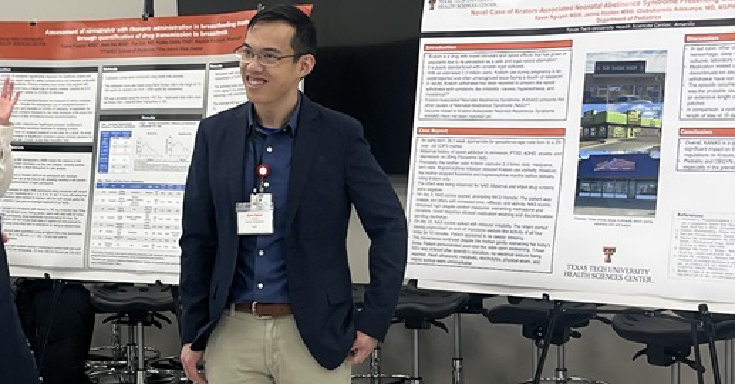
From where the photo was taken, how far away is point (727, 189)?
3.18m

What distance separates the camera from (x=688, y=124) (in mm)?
3258

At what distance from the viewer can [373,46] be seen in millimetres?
6117

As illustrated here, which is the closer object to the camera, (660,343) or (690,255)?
(690,255)

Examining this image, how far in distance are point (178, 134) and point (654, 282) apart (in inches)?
70.6

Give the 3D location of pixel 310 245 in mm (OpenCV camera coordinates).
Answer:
(-146, 136, 2914)

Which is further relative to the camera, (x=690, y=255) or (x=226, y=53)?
(x=226, y=53)

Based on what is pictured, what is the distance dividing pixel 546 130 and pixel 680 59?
0.41 m

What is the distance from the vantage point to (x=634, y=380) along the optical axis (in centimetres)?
559

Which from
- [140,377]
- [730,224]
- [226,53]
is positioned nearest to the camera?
[730,224]

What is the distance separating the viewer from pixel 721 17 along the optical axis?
10.7 feet

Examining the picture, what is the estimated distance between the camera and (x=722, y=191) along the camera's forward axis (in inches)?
125

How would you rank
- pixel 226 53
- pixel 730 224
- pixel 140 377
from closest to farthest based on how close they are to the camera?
pixel 730 224
pixel 226 53
pixel 140 377

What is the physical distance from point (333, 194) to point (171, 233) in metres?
1.25

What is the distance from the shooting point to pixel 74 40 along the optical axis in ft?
14.3

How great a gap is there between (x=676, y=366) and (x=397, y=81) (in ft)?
6.99

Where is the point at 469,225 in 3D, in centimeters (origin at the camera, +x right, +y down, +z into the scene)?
(30, 10, 346)

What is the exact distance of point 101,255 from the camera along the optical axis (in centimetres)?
416

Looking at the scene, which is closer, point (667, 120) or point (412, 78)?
point (667, 120)

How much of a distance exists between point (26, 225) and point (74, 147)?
14.1 inches

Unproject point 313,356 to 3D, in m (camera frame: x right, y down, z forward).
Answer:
(-0.14, 0.41, 2.87)

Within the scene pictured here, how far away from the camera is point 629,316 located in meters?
4.69

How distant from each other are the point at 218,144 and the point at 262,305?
46cm
